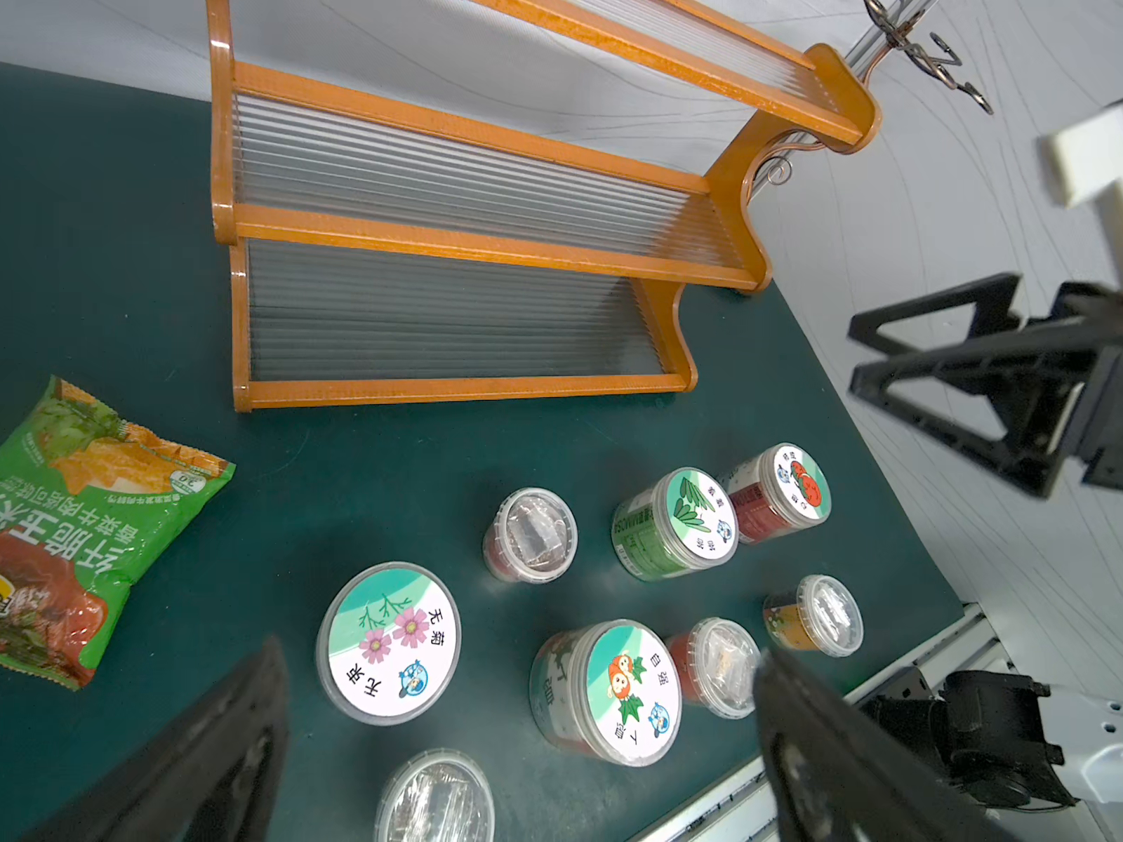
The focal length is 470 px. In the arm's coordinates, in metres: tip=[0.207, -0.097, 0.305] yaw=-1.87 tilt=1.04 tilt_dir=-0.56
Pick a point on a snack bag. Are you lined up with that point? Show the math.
Snack bag: at (18, 568)
Going straight down, the gripper lands at: (372, 689)
Offset right in the image ≈ -0.192 m
Offset up in the image ≈ 0.055 m
Image right, in the arm's axes = (cos(yaw), sin(yaw)) = (cos(-1.87), sin(-1.87)) = (-0.295, -0.956)
Image up, in the arm's axes = (-sin(yaw), cos(yaw)) = (0.956, -0.295)
Move = offset right × image right + offset up × image up = -0.192 × (-0.295, -0.956) + 0.055 × (0.956, -0.295) = (0.109, 0.167) m
Target = tip + move = (0.207, -0.097) + (0.109, 0.167) = (0.316, 0.070) m
Length of the move = √(0.109² + 0.167²) = 0.199 m
Lined up (within 0.02 m)? 0.199 ≥ 0.02, so no
